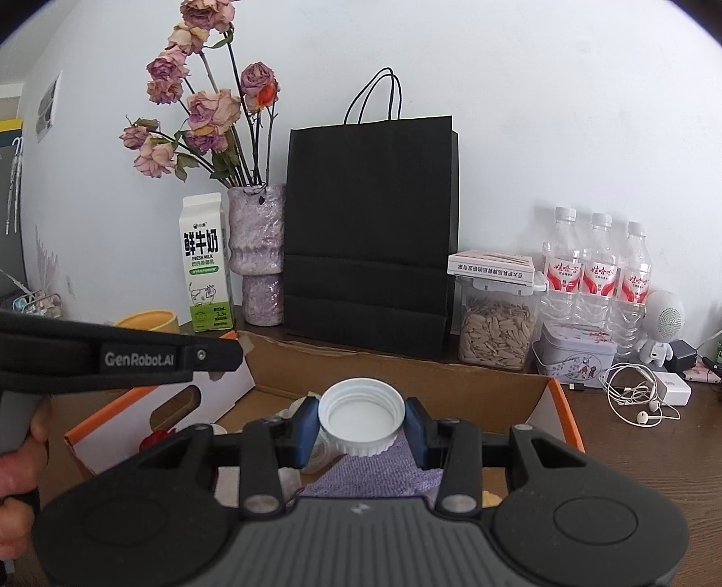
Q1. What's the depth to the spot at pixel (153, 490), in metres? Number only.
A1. 0.053

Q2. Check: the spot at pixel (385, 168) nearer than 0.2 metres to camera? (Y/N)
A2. N.

